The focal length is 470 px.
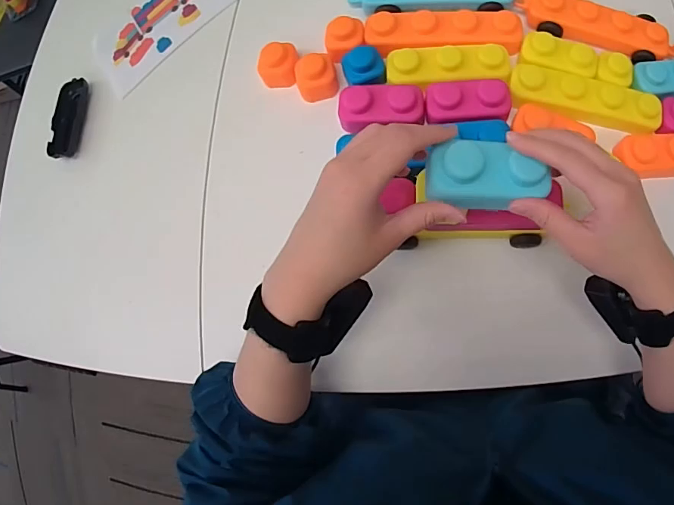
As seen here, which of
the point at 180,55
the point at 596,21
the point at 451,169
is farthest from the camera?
the point at 180,55

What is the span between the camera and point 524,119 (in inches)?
16.76

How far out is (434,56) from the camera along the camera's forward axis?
1.459 feet

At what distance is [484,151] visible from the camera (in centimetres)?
30.3

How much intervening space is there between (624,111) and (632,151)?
0.153ft

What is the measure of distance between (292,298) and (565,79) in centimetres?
35.3

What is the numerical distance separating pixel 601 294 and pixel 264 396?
279mm

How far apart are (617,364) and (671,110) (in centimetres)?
28.9

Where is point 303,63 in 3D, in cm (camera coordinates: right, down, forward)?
(-4.3, -19.8, 47.1)

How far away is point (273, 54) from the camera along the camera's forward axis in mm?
479

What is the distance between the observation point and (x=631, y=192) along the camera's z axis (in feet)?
0.85

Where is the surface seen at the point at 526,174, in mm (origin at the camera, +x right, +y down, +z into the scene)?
(129, -54, 298)

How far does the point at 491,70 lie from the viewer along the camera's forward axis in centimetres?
43.8

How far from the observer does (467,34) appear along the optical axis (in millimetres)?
446

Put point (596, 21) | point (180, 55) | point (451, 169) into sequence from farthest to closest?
point (180, 55) > point (596, 21) > point (451, 169)

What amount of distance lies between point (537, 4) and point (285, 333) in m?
0.44

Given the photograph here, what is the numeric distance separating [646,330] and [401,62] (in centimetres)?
34.9

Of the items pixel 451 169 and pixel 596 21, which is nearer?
pixel 451 169

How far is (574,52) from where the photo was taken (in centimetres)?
42.1

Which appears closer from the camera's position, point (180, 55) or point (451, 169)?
point (451, 169)

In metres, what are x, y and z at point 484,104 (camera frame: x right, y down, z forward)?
(0.144, -0.149, 0.436)

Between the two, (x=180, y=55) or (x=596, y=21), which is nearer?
(x=596, y=21)

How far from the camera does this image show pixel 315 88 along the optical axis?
0.47 metres
